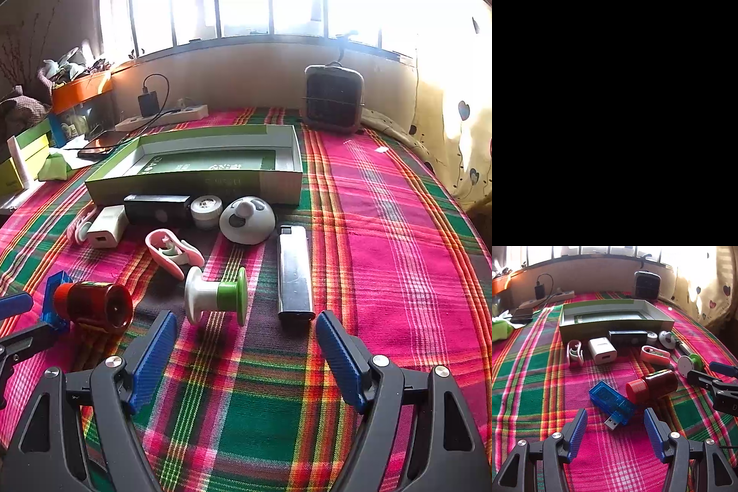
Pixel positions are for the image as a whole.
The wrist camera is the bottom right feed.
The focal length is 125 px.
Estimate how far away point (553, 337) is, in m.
0.222
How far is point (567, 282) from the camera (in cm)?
44.5
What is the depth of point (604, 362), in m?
0.179
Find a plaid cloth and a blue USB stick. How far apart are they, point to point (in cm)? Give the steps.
Plaid cloth: pixel (520, 370), depth ≈ 16.2 cm
Blue USB stick: pixel (610, 401), depth ≈ 12.9 cm
Offset across the image ≈ 15.4 cm
Depth offset = 16.2 − 12.9 = 3.3 cm
Distance = √(offset across the image² + depth offset²) = √(15.4² + 3.3²) = 15.7 cm
